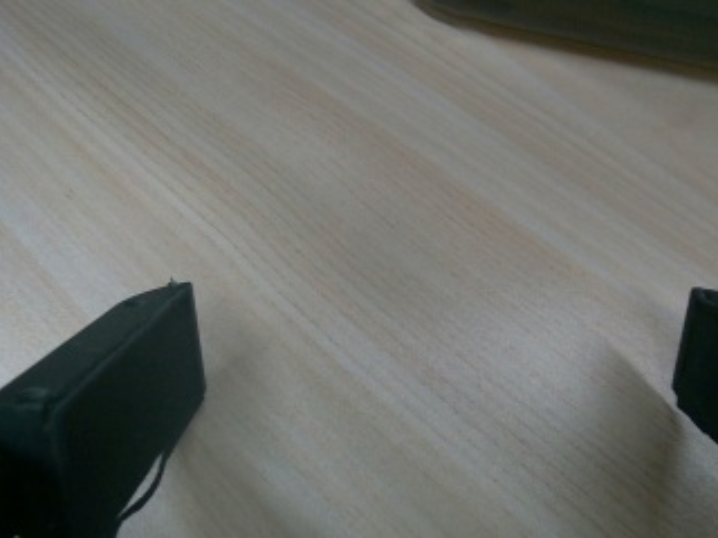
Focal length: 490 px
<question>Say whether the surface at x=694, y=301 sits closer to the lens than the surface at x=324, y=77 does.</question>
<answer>Yes</answer>
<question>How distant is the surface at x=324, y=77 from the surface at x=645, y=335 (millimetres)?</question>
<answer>Around 107 mm, point to point.</answer>
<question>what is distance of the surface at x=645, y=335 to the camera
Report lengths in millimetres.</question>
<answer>It's roughly 102 mm from the lens.</answer>
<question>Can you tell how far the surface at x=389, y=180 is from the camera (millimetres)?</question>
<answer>Roughly 123 mm from the viewpoint.</answer>
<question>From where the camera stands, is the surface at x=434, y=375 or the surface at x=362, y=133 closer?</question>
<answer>The surface at x=434, y=375.</answer>
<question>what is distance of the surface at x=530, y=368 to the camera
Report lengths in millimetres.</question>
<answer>Around 99 mm.</answer>
